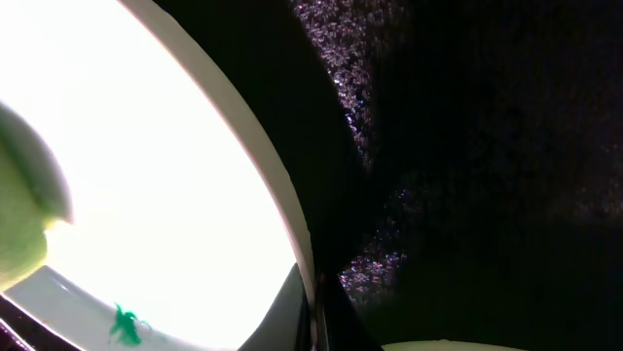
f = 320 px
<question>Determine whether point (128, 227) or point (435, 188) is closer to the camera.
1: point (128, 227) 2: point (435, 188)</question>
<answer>2: point (435, 188)</answer>
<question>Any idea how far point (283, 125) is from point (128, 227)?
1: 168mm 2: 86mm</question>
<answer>2: 86mm</answer>
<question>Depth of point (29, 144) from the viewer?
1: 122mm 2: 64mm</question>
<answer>1: 122mm</answer>
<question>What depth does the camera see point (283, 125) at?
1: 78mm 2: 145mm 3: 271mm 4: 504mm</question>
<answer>1: 78mm</answer>
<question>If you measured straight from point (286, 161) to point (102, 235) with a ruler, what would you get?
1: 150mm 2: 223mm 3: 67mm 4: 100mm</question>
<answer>4: 100mm</answer>
